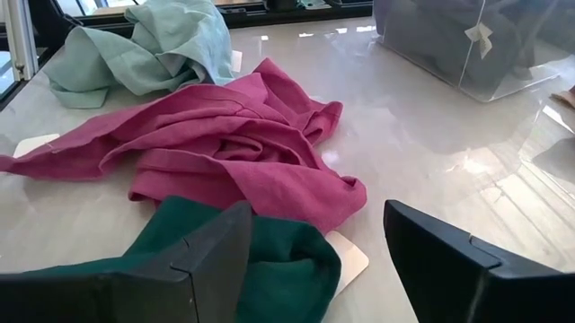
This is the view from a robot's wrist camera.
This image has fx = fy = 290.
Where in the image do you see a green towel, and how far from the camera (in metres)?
(269, 268), 0.159 m
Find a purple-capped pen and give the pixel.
no purple-capped pen visible
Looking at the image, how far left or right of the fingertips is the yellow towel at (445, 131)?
not in this picture
